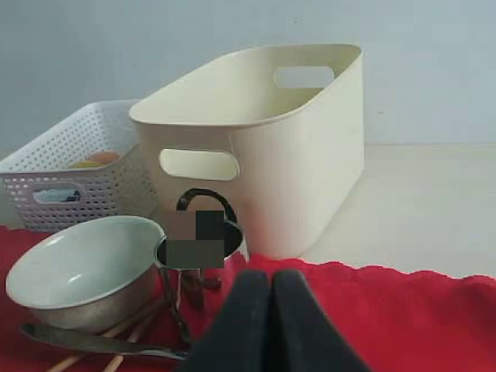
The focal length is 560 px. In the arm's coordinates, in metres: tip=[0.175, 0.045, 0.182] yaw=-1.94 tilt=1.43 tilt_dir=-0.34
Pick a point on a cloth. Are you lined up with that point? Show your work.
Cloth: at (456, 344)
Where the gripper would land if lowered straight down: below the picture
Error right in the picture ≈ 0.082 m
Error up in the picture ≈ 0.149 m
Picture right, in the arm's axes = (cos(yaw), sin(yaw)) = (cos(-1.94), sin(-1.94)) = (-0.361, -0.933)
Picture up, in the arm's axes = (-sin(yaw), cos(yaw)) = (0.933, -0.361)
Move = error right * picture right + error up * picture up = 0.082 * (-0.361, -0.933) + 0.149 * (0.933, -0.361) = (0.109, -0.130) m
Goal = tip + move = (0.175, 0.045) + (0.109, -0.130) = (0.284, -0.085) m
Distance to move = sqrt(0.109^2 + (-0.130)^2) = 0.170 m
Lined up (within 0.02 m)? 0.170 >= 0.02, so no
